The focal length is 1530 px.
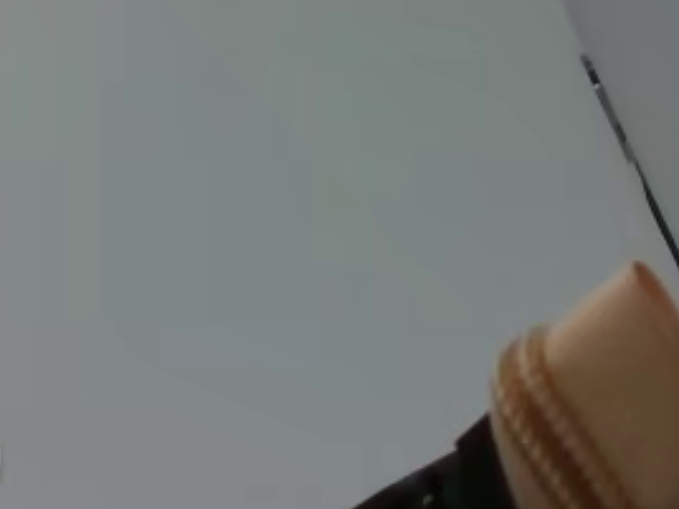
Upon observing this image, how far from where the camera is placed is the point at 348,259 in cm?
79.7

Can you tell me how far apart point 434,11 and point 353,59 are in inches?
2.06

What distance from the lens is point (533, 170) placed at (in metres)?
0.825

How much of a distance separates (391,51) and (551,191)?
0.384 feet

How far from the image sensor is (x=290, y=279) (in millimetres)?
789

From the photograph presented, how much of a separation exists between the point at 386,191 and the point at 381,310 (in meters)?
0.062

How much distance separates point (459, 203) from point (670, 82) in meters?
0.128

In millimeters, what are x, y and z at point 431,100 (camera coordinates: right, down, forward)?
(49, -82, 806)

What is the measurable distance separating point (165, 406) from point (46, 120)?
154mm

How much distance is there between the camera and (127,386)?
0.766 meters

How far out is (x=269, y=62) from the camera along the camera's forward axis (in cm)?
77.9

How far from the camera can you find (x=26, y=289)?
0.750m

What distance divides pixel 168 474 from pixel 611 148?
0.294 m

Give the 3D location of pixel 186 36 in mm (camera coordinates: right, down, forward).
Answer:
(-77, -110, 766)

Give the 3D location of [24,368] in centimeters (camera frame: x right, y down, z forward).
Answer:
(-15.3, 5.5, 75.1)

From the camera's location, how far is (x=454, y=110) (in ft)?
2.659

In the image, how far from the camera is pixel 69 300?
756mm

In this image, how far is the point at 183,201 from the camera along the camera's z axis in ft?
2.526
